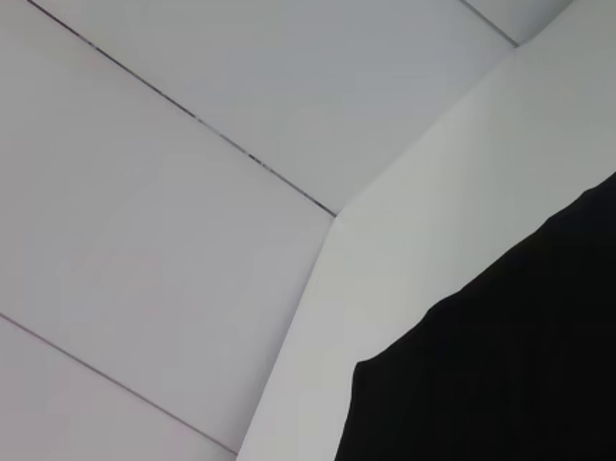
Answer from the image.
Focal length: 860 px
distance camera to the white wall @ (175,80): 1107mm
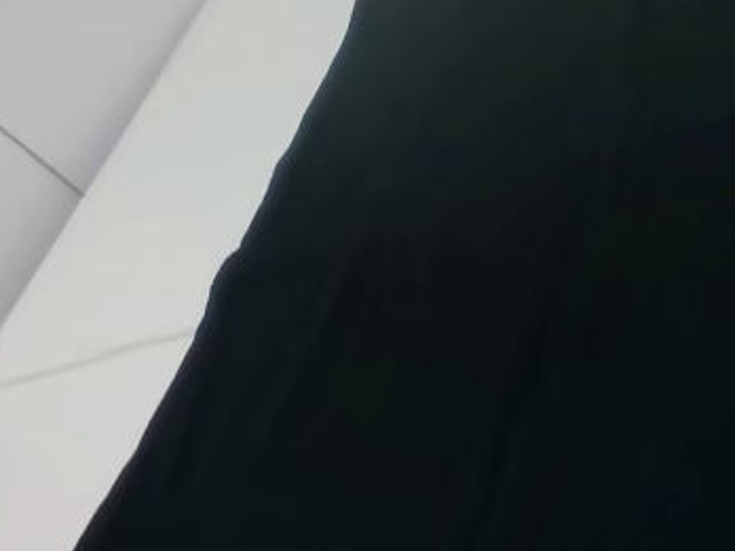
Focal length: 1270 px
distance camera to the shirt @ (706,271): 409mm
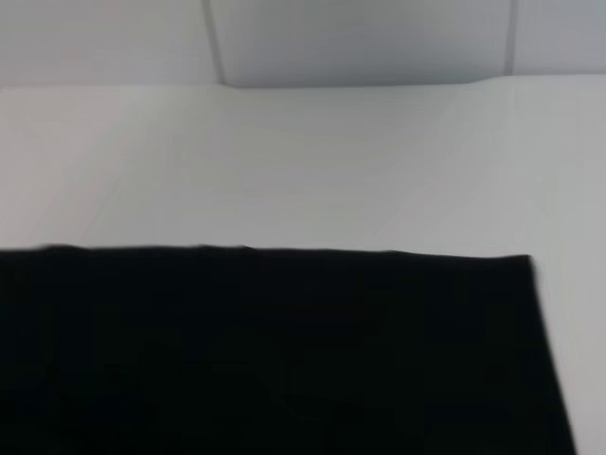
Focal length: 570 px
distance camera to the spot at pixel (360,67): 790mm
